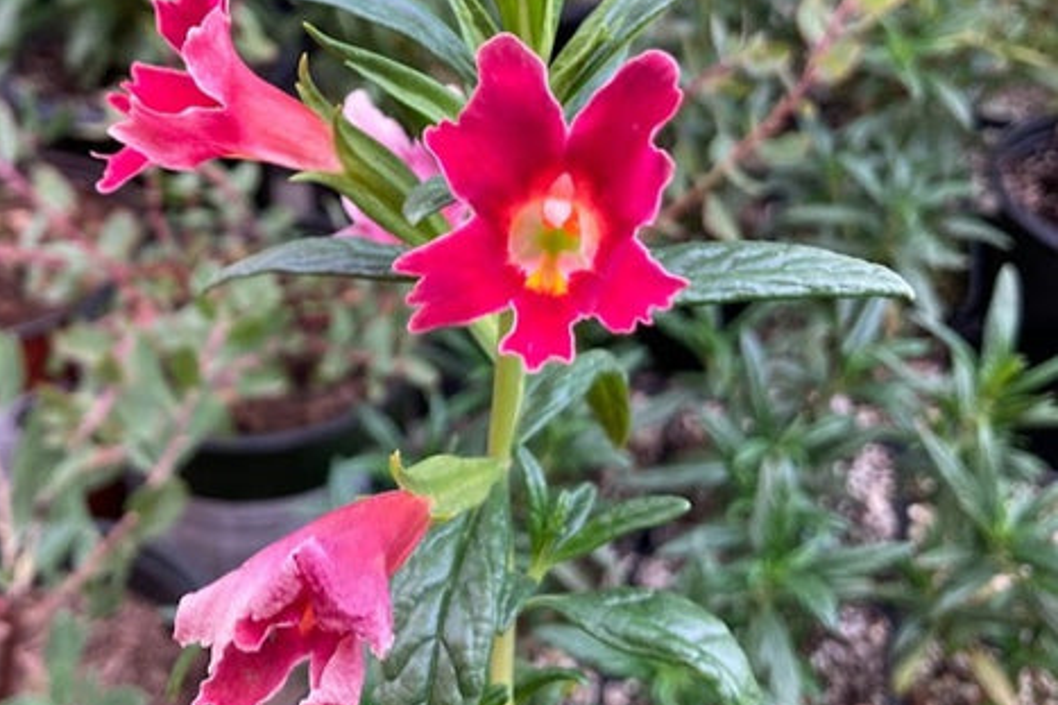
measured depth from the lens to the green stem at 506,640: 29.4 cm.
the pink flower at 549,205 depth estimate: 24.9 cm.
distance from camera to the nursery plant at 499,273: 24.7 cm.
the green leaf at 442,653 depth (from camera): 26.2 cm.
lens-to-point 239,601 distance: 24.7 cm.
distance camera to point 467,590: 26.7 cm.
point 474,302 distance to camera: 24.6 cm.
